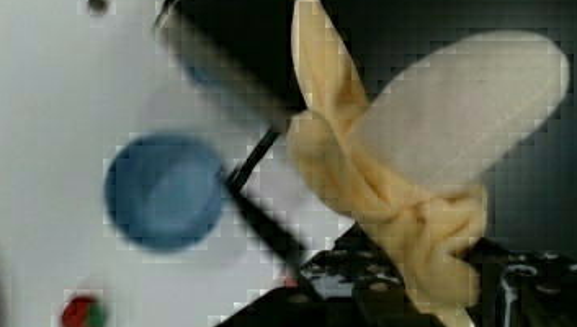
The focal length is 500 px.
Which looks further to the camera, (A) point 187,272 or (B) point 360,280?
(A) point 187,272

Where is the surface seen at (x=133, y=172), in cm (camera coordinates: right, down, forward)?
(-15.1, 0.9, 50.2)

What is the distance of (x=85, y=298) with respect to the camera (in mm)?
511

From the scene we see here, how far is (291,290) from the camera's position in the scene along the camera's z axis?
0.356 ft

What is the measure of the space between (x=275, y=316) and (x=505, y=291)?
6.4cm

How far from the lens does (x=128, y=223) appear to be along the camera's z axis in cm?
50.3

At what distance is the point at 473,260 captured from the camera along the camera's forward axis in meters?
0.146

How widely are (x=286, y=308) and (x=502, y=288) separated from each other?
0.202ft

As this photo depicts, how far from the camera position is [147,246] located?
0.503 meters

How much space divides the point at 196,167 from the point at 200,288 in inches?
4.66

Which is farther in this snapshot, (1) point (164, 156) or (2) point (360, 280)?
(1) point (164, 156)

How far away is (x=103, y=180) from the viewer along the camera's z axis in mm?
501

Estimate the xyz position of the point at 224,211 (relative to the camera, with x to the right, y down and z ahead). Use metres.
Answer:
(-0.062, 0.047, 0.498)

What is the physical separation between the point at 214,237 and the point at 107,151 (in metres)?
0.133

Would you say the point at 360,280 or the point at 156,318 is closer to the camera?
the point at 360,280

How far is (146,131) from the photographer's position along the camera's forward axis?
0.494 meters

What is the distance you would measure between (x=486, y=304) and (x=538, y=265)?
1.9 cm

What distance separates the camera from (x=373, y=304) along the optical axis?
10.4 centimetres

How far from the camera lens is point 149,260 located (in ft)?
1.652

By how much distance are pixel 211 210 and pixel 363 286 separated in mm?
397

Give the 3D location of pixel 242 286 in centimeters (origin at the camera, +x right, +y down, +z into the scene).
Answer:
(-4.4, 12.0, 49.7)
